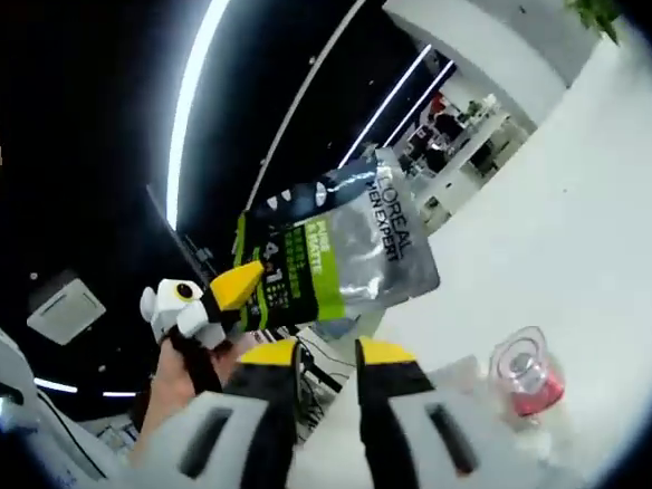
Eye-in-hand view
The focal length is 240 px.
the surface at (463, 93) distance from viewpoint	374.3 cm
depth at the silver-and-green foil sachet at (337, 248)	16.0 cm
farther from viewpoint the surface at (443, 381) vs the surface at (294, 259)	The surface at (294, 259)
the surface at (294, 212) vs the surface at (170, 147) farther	The surface at (170, 147)
